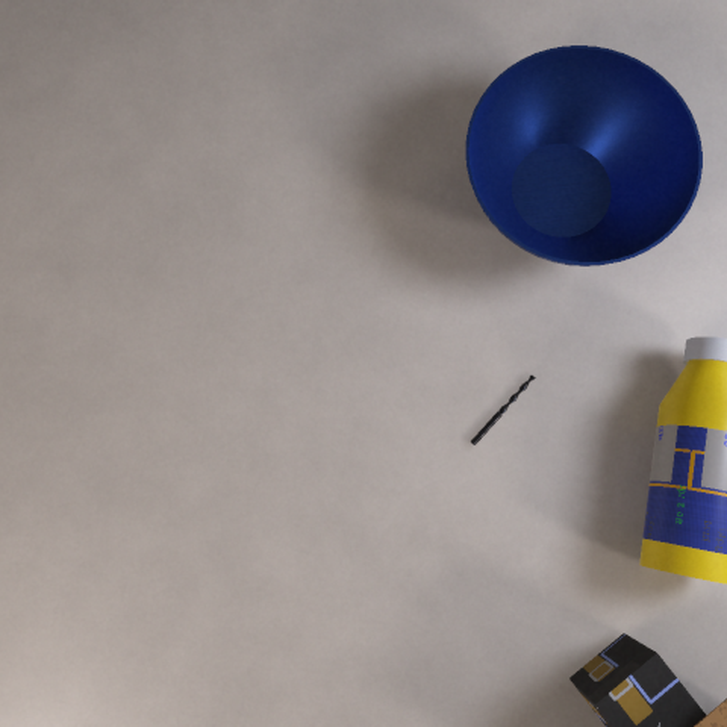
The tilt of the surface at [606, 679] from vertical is 0°.
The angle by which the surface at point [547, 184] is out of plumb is 90°.
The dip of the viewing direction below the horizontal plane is 80°.
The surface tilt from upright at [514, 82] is 23°.
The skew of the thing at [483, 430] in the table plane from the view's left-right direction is 47°.
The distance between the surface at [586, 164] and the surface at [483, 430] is 0.19m.
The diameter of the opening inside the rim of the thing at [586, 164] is 0.13m.
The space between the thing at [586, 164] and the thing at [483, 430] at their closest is 0.07m.
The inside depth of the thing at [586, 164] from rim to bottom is 0.05m.
